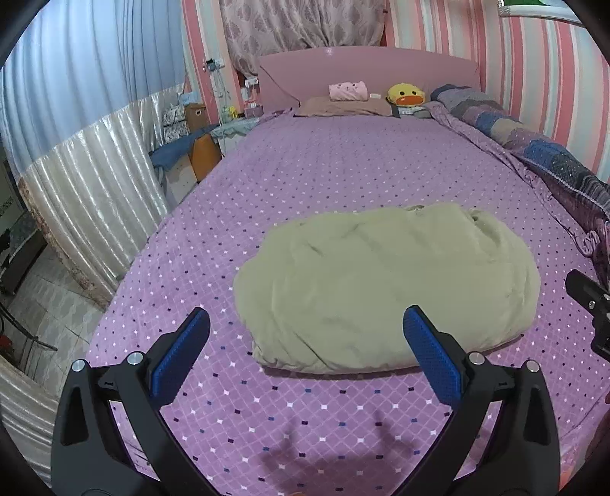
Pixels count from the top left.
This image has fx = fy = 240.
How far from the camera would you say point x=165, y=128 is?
1663 mm
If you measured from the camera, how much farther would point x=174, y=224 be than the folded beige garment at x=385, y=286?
383 mm
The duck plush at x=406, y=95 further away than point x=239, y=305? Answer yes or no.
Yes
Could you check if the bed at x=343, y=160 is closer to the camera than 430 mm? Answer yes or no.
No
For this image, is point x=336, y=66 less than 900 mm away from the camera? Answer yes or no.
No
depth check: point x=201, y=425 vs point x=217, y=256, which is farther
Point x=217, y=256
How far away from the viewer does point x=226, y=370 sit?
329 mm
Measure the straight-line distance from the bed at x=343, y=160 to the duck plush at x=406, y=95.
1143 mm
